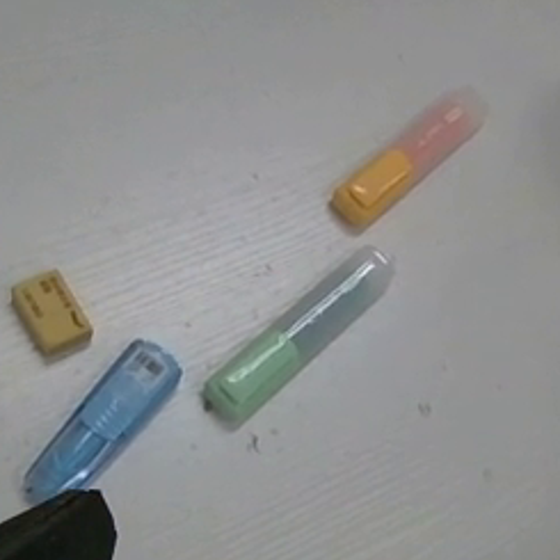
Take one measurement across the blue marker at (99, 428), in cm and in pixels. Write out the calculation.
Actual size ≈ 2.6 cm
Opposite edges: (75, 407), (122, 448)
Apparent size = √((122 - 75)² + (448 - 407)²) = 62 px
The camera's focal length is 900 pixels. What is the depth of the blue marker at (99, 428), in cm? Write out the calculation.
Distance from the camera = focal length · actual size / apparent size = 900 · 2.6 / 62 = 37.7 cm
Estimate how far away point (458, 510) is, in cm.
44.3
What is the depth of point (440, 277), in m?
0.478
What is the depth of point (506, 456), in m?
0.462
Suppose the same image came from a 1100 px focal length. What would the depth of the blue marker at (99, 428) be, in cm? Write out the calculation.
Distance from the camera = focal length · actual size / apparent size = 1100 · 2.6 / 62 = 46.1 cm
